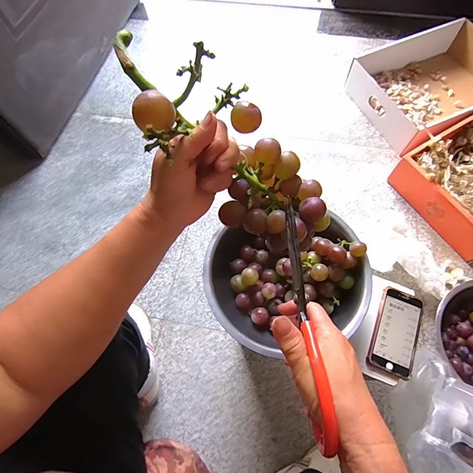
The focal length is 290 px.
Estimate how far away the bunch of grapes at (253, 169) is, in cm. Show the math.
Edge pixels: (119, 32), (324, 230)
Real span across the view ≈ 27.0 cm
Apparent span = √((324 - 119)² + (230 - 32)²) = 285 px
Distance from the camera = focal length · real span / apparent span = 290 · 27.0 / 285 = 27.5 cm
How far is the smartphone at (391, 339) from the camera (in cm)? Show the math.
Edge pixels: (407, 294), (386, 372)
Real span across the view ≈ 13.7 cm
Apparent span = √((407 - 386)² + (372 - 294)²) = 81 px
Distance from the camera = focal length · real span / apparent span = 290 · 13.7 / 81 = 49.0 cm
